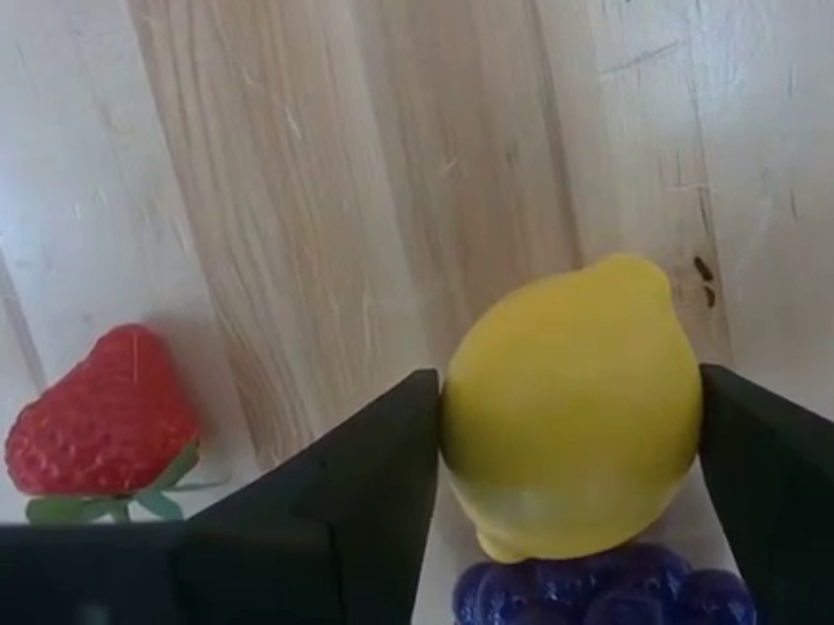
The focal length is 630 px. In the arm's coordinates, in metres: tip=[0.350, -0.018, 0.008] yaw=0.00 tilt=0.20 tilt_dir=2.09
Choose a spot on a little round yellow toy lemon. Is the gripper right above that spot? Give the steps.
Little round yellow toy lemon: pixel (572, 395)
Spot straight below the gripper: (569, 389)
Error right in the picture: about 0.000 m
Error up in the picture: about 0.007 m
Picture right, in the arm's axes = (cos(yaw), sin(yaw)) = (cos(0.00), sin(0.00)) = (1.000, 0.000)
Picture up, in the arm's axes = (-sin(yaw), cos(yaw)) = (0.000, 1.000)
Move = error right * picture right + error up * picture up = 0.000 * (1.000, 0.000) + 0.007 * (0.000, 1.000) = (0.000, 0.007) m
New position = tip + move = (0.350, -0.018) + (0.000, 0.007) = (0.350, -0.011) m
Length of the move = sqrt(0.000^2 + 0.007^2) = 0.007 m
Lined up (within 0.02 m)? 0.007 < 0.02, so yes
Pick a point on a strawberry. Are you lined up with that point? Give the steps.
Strawberry: pixel (104, 434)
Spot straight below the gripper: (569, 389)
Error right in the picture: about -0.083 m
Error up in the picture: about -0.009 m
Picture right, in the arm's axes = (cos(yaw), sin(yaw)) = (cos(0.00), sin(0.00)) = (1.000, 0.000)
Picture up, in the arm's axes = (-sin(yaw), cos(yaw)) = (0.000, 1.000)
Move = error right * picture right + error up * picture up = -0.083 * (1.000, 0.000) + (-0.009) * (0.000, 1.000) = (-0.083, -0.009) m
New position = tip + move = (0.350, -0.018) + (-0.083, -0.009) = (0.267, -0.027) m
Length of the move = sqrt((-0.083)^2 + (-0.009)^2) = 0.083 m
Lined up (within 0.02 m)? 0.083 >= 0.02, so no
